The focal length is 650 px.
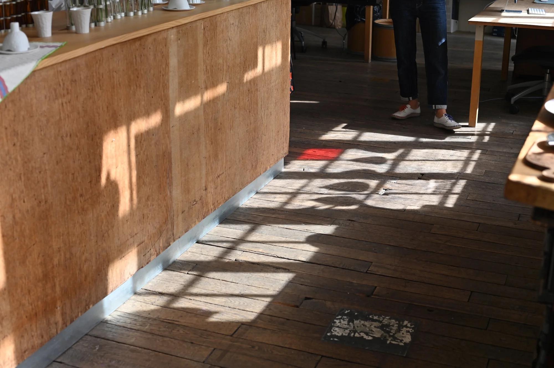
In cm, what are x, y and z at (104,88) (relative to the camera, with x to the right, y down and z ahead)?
(-58, -32, 220)

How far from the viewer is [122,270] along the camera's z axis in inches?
97.2

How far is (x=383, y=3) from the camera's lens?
24.2ft

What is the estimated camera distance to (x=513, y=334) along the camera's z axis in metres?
2.37

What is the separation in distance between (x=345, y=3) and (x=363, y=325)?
4.80m

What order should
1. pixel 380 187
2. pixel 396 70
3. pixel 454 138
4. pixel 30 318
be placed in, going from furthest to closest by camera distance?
pixel 396 70, pixel 454 138, pixel 380 187, pixel 30 318

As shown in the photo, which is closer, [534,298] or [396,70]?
[534,298]

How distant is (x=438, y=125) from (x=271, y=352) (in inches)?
115

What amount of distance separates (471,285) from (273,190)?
1.34m

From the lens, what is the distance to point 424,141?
14.7ft

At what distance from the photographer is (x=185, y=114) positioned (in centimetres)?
274

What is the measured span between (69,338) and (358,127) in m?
3.02

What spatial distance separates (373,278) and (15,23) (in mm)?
1685

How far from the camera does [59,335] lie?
2.20m

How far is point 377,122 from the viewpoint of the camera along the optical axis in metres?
4.91

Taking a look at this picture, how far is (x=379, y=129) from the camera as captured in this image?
187 inches

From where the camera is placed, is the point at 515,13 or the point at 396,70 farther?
the point at 396,70

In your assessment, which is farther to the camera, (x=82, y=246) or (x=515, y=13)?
(x=515, y=13)

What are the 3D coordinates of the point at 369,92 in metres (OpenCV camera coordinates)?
(0.82, -0.81, 5.71)

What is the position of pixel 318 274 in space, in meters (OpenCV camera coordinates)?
(0.18, 0.39, 2.79)

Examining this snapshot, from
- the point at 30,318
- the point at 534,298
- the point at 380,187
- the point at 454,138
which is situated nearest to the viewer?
the point at 30,318

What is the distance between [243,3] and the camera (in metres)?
3.07

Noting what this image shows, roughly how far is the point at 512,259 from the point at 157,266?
157 centimetres
